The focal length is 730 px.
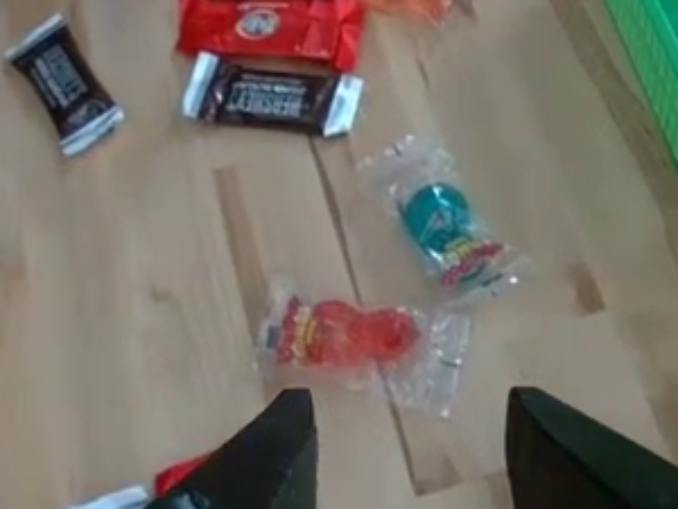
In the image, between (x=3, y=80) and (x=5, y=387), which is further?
(x=3, y=80)

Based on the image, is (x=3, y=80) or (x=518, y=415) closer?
(x=518, y=415)

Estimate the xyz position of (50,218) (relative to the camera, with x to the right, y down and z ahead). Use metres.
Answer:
(-0.125, -0.015, 0.326)

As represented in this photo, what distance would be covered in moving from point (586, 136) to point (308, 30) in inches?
4.96

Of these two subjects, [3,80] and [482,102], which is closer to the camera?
[482,102]

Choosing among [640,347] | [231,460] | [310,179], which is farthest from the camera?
[310,179]

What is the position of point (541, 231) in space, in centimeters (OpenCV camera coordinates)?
(7.8, -0.8, 28.4)

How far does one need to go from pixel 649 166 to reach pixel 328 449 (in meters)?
0.165

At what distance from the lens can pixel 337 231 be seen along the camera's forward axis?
0.982ft

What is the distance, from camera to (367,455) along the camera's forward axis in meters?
0.261

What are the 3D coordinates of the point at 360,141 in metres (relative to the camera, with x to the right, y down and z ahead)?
(0.009, -0.047, 0.314)

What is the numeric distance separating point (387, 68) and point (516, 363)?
0.464 feet

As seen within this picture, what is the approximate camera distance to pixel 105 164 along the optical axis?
0.332 m

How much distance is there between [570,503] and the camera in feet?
0.265

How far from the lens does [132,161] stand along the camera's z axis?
33.1 centimetres

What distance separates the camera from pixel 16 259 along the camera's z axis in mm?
321

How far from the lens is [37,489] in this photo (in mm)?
278

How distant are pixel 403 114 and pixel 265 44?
0.069 meters

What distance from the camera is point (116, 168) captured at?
330mm

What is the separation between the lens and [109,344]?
29.7 cm

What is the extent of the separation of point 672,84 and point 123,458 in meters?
0.238

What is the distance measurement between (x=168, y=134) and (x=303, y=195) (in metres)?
0.071

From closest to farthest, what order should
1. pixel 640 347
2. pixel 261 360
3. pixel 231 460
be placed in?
1. pixel 231 460
2. pixel 640 347
3. pixel 261 360
